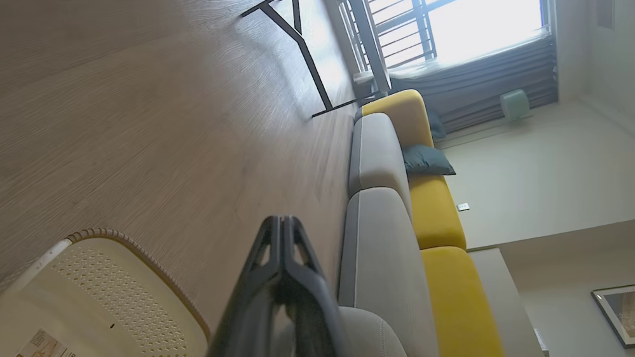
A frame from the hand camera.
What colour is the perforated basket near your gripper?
Cream
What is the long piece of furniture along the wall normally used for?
Sitting or lounging on
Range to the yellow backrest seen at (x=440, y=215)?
It's roughly 2.26m from the lens.
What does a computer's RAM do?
Temporarily stores data in use
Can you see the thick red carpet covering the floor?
No, the floor is bare and brown with a wood-like look, not covered in red carpet.
